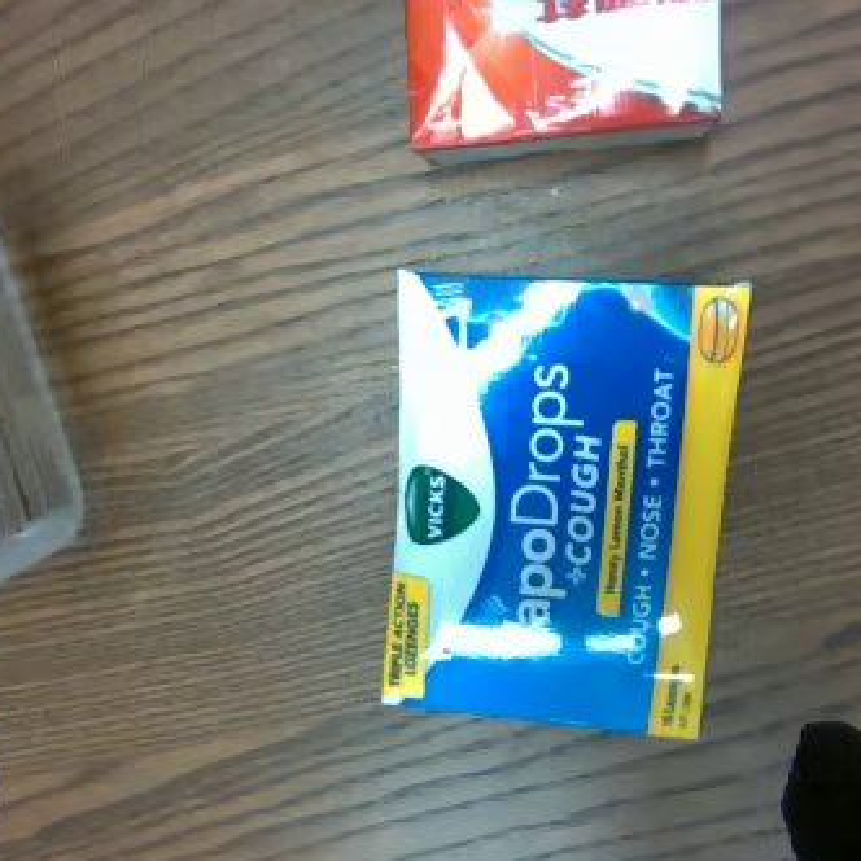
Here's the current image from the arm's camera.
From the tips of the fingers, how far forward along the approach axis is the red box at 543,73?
About 13.9 cm along the axis.
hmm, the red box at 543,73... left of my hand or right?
The answer is right.
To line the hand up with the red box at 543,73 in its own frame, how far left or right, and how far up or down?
You'd move 3.7 cm to the right and 7.2 cm up.
